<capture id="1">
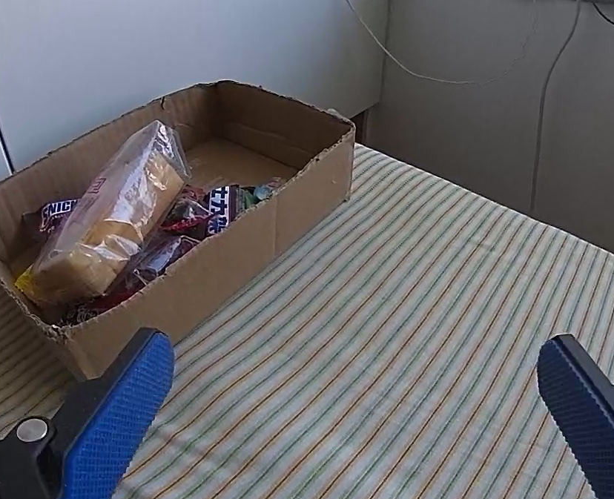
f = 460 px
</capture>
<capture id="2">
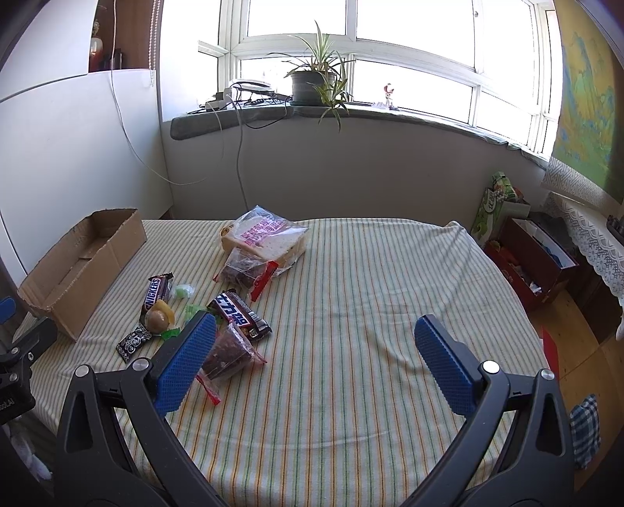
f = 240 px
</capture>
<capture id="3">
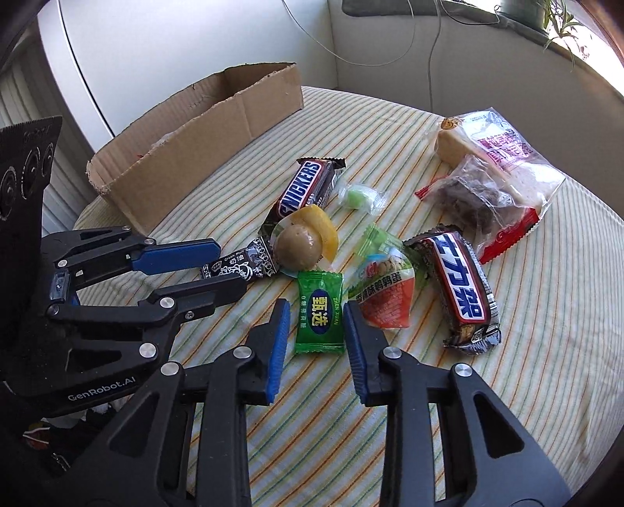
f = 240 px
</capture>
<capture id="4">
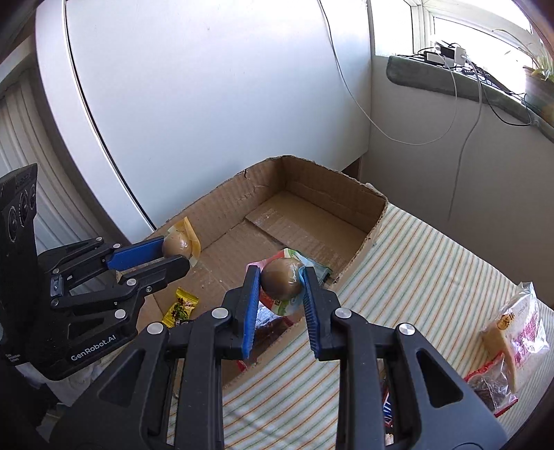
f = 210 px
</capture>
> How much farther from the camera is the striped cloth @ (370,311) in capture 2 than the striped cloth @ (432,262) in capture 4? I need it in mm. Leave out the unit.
66
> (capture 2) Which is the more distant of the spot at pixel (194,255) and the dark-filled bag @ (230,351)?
spot at pixel (194,255)
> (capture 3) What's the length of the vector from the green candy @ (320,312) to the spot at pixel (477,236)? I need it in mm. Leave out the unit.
110
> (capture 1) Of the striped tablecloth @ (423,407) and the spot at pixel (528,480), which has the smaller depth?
spot at pixel (528,480)
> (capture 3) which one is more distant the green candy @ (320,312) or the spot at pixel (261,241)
spot at pixel (261,241)
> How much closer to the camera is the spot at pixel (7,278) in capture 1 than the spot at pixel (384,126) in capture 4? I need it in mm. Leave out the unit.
277
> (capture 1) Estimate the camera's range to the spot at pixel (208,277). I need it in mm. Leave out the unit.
255
